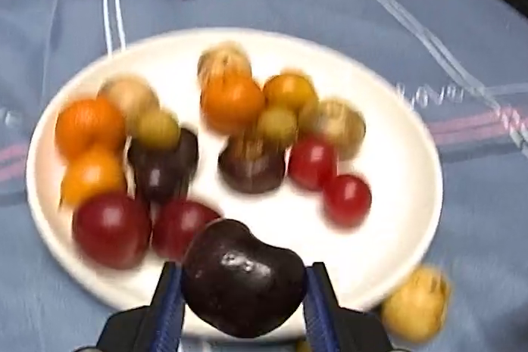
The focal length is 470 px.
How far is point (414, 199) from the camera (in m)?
0.271
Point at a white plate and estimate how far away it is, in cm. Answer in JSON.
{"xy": [365, 261], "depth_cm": 25.2}
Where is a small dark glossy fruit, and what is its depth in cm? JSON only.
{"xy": [243, 285], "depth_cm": 10.7}
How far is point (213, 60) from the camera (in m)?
0.338
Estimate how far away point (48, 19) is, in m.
0.433
